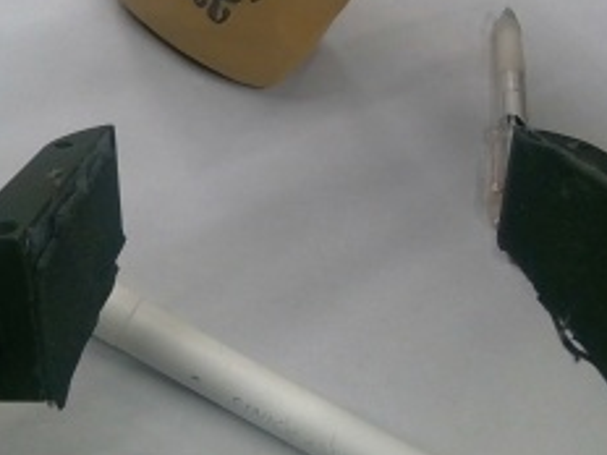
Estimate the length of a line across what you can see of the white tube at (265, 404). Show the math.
Physical span ≈ 1.2 cm
Edges: (254, 424), (281, 376)
Apparent span = sqrt((281 - 254)^2 + (424 - 376)^2) = 55 px
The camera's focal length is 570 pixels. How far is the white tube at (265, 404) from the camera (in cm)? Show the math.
Distance = focal length * physical span / apparent span = 570 * 1.2 / 55 = 12.4 cm
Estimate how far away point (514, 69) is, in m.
0.250
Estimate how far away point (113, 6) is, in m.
0.206
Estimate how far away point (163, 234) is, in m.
0.158
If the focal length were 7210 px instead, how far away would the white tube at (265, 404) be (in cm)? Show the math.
Distance = focal length * physical span / apparent span = 7210 * 1.2 / 55 = 157.3 cm
